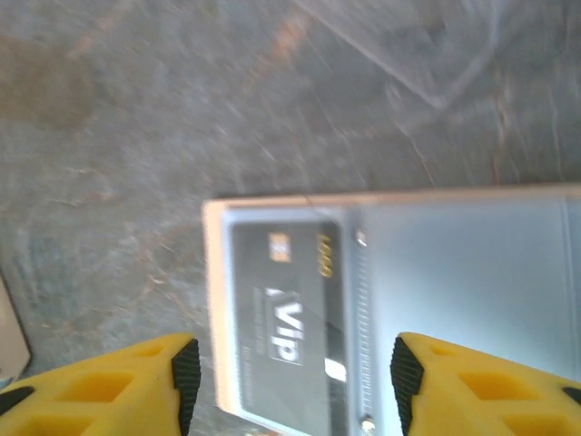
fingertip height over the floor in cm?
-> 5 centimetres.
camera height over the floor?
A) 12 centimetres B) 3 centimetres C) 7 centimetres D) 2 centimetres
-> A
